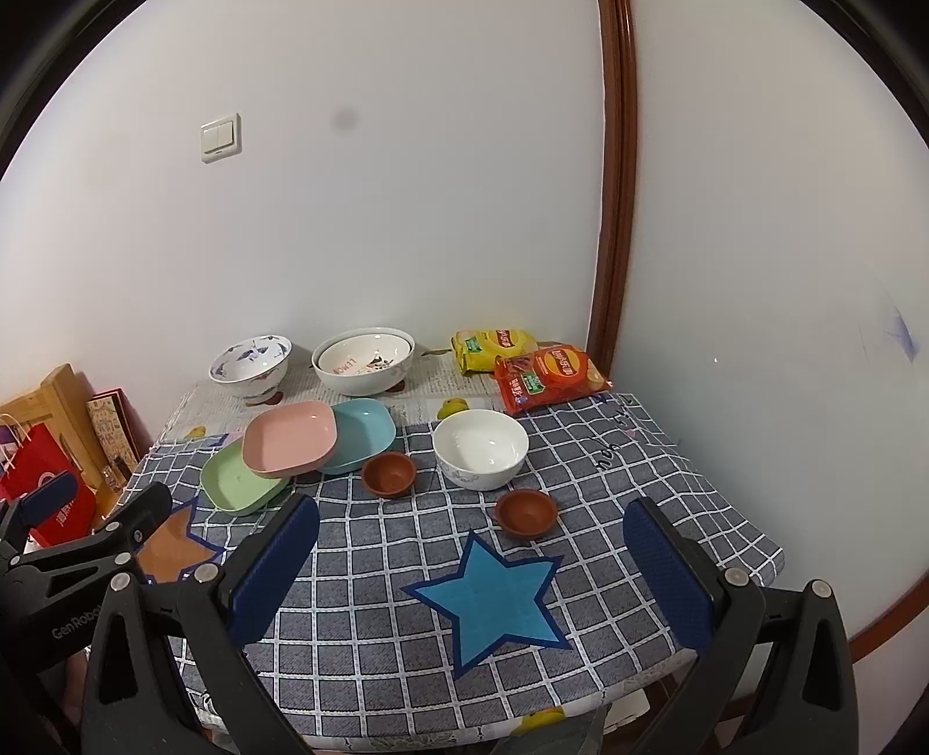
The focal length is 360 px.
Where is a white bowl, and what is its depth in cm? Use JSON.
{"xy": [482, 446], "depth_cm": 49.9}
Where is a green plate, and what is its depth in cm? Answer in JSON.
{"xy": [233, 488], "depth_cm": 43.4}
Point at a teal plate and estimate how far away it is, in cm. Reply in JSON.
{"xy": [366, 428], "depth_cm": 54.9}
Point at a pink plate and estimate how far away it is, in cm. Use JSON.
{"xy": [291, 439], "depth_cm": 47.9}
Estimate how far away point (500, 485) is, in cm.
43.8
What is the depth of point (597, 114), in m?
0.558
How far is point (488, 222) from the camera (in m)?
0.665
